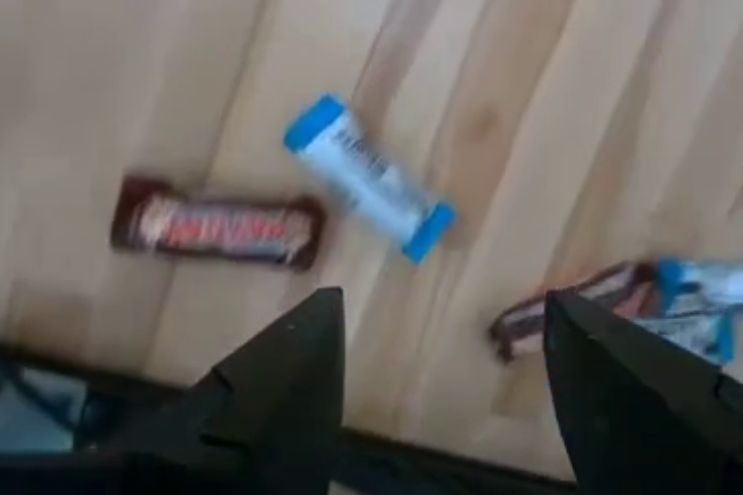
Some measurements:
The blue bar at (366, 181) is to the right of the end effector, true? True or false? false
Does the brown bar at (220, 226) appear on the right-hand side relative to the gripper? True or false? false
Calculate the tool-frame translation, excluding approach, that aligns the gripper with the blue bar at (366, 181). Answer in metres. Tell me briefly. It's 0.021 m to the left and 0.041 m down.
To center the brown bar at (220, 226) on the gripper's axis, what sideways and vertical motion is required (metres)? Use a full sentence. The gripper should go 0.088 m to the left and 0.058 m down.
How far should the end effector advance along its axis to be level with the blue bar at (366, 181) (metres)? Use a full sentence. Depth-wise, along the approach, the blue bar at (366, 181) lies in front of the fingers by 0.198 m.
